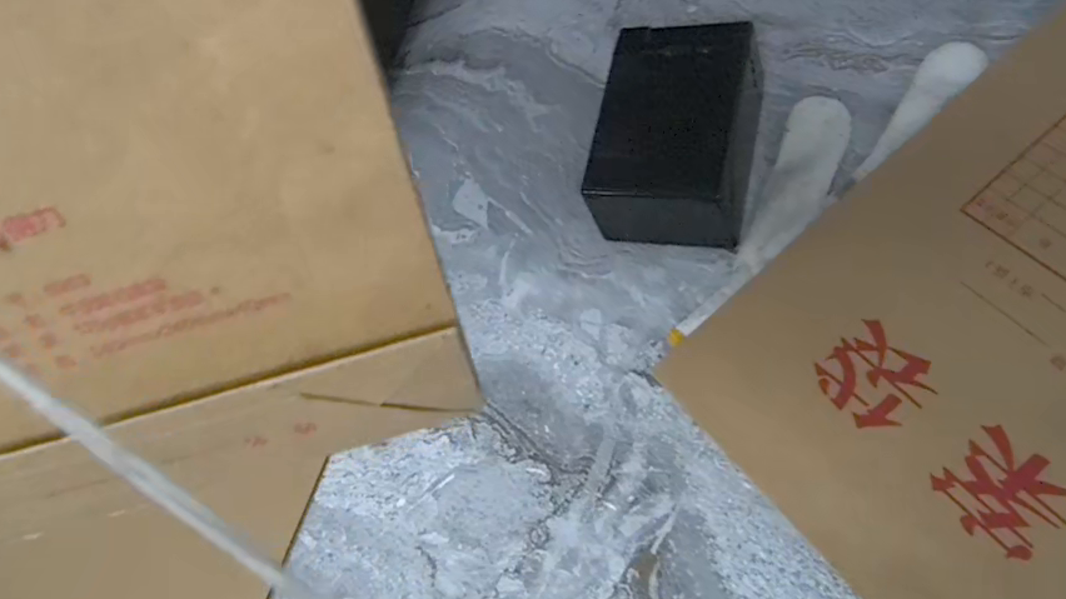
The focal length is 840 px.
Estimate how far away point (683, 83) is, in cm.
42.6
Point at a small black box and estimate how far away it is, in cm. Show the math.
Position in the image: (681, 99)
Edges: (659, 241), (686, 26)
Size in the image = √((686 − 659)² + (241 − 26)²) = 217 px
Physical size ≈ 10.7 cm
Depth = focal length × physical size / size in the image = 840 × 10.7 / 217 = 41.4 cm
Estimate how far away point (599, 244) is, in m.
0.454
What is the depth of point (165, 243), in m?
0.149
